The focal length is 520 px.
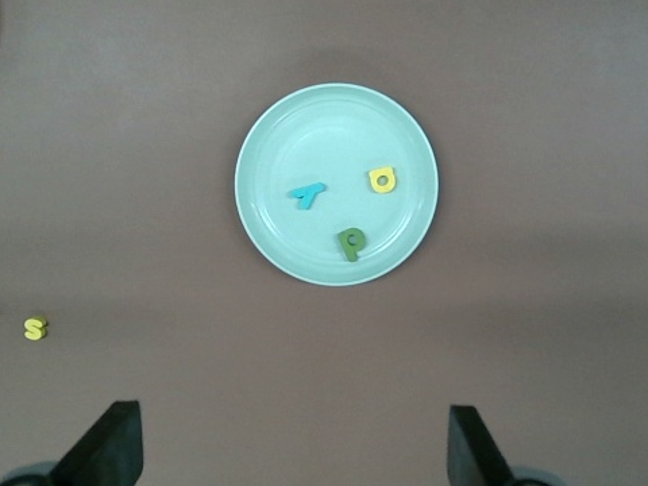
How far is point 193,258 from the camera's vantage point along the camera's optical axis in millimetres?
561

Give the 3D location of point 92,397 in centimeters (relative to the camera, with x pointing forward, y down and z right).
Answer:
(60.7, 17.7, -26.5)

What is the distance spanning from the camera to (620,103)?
49.7 cm

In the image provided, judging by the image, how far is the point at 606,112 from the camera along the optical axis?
19.69 inches

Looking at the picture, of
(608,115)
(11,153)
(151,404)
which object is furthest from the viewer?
(151,404)

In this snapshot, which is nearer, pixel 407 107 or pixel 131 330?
pixel 407 107

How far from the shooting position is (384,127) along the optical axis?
0.51 meters

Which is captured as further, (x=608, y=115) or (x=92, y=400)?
(x=92, y=400)

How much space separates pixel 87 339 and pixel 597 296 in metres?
0.56

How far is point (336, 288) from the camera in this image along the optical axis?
21.95 inches

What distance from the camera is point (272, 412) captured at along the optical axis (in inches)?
23.42

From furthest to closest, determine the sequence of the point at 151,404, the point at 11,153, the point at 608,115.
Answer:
the point at 151,404 > the point at 11,153 > the point at 608,115

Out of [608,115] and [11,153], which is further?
[11,153]

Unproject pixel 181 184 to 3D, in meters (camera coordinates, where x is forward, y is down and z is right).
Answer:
(0.545, -0.062, -0.148)

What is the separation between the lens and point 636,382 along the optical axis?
1.827ft

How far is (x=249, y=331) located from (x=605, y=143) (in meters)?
0.42

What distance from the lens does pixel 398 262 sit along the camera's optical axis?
1.719 feet

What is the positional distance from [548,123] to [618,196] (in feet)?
0.34

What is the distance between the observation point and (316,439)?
1.962 ft

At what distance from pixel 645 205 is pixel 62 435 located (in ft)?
2.27

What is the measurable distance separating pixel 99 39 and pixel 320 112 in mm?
235

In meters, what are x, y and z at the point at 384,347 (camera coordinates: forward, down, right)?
(0.568, 0.113, 0.065)

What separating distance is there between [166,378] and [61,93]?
325mm
